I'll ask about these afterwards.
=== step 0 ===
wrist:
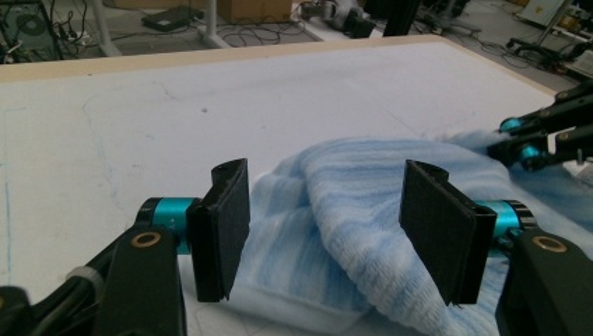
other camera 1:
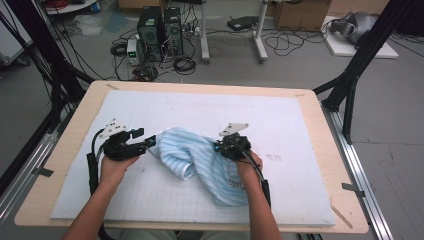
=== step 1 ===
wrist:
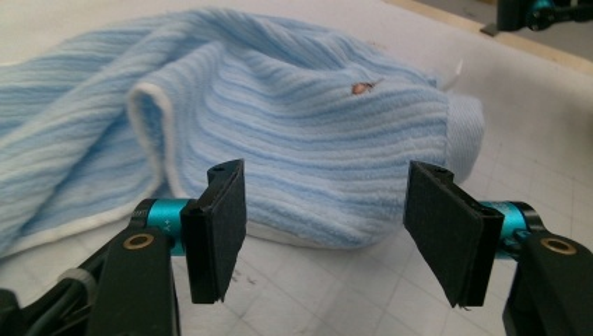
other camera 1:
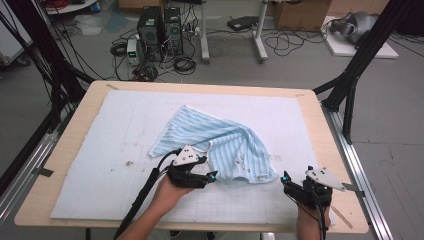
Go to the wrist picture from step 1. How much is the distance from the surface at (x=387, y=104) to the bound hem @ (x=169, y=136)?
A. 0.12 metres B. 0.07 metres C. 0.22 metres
A.
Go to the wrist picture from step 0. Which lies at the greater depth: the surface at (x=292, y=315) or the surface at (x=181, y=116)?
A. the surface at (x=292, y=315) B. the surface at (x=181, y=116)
B.
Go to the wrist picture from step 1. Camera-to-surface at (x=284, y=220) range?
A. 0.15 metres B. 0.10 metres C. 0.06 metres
A.
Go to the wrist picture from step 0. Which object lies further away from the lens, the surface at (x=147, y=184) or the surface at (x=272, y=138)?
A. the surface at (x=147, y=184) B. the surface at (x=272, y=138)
B.
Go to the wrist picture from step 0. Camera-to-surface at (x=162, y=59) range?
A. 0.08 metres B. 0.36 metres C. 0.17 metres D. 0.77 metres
B.
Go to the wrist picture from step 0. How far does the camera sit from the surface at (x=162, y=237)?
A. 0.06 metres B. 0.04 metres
A.
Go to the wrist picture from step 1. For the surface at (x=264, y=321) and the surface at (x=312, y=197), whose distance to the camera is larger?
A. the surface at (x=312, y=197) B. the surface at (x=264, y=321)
A.
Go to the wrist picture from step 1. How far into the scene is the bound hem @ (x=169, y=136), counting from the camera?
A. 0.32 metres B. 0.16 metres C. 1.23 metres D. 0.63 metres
B.
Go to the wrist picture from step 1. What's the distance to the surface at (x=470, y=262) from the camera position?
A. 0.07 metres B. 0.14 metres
A.
